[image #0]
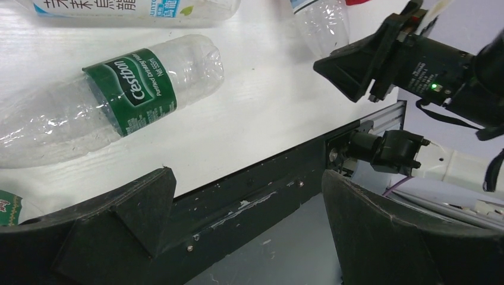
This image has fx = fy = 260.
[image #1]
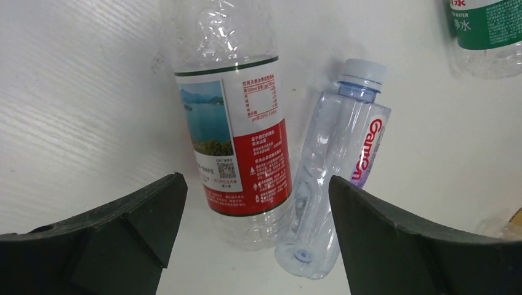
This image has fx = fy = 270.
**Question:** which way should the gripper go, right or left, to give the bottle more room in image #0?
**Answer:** Right

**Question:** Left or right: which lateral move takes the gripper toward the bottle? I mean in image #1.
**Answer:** Right

